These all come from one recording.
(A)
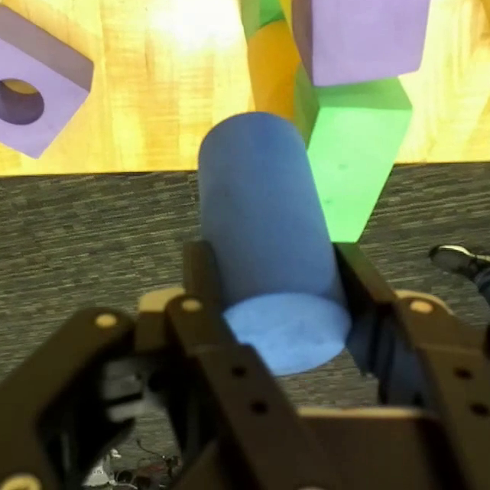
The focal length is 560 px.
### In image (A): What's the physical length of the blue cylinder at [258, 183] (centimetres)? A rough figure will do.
9 cm

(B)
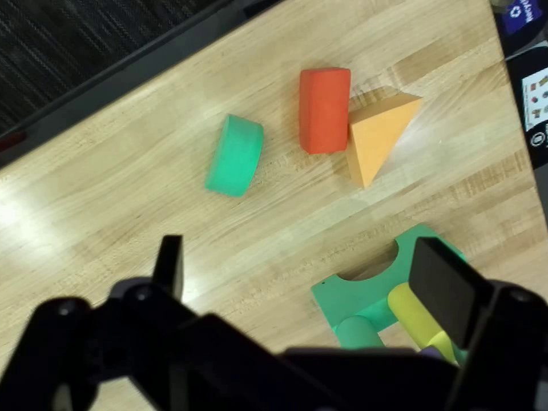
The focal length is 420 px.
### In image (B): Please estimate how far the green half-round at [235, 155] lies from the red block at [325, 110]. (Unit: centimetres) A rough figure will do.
9 cm

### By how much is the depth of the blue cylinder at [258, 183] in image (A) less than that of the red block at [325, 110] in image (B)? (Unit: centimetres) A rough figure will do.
22 cm

